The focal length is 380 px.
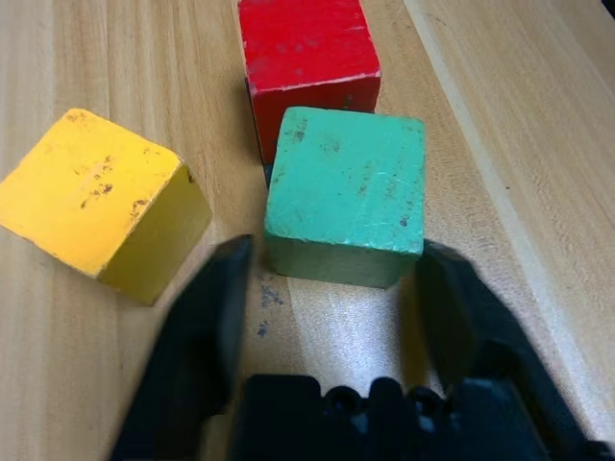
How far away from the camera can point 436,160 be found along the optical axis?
146mm

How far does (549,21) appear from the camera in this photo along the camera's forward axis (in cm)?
17.3

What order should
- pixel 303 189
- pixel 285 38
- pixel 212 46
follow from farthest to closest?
pixel 212 46, pixel 285 38, pixel 303 189

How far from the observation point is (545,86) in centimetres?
15.9

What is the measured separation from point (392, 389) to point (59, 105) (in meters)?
0.173

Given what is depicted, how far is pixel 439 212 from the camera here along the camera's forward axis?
0.452ft

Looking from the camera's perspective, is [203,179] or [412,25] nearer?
[203,179]

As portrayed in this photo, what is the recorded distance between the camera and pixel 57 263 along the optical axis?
13.1 cm

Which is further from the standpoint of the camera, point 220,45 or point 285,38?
point 220,45

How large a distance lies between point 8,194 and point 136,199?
0.034 meters

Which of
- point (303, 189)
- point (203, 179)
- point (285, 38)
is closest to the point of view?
point (303, 189)

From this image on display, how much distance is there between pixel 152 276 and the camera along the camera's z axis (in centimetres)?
11.4

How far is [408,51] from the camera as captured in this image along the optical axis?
16.7cm

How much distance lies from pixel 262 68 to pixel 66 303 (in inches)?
3.96

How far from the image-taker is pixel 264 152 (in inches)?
5.35

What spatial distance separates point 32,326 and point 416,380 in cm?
12.6

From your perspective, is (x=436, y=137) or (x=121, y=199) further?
(x=436, y=137)

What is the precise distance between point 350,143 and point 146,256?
6.5 centimetres

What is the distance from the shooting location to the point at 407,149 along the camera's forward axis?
0.097 meters

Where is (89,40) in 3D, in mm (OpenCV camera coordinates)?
(-100, -89, 171)

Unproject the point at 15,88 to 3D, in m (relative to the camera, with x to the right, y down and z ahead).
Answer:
(-0.126, -0.063, 0.161)

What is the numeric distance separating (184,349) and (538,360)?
67mm

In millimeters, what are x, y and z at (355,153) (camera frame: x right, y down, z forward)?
(12, -21, 97)
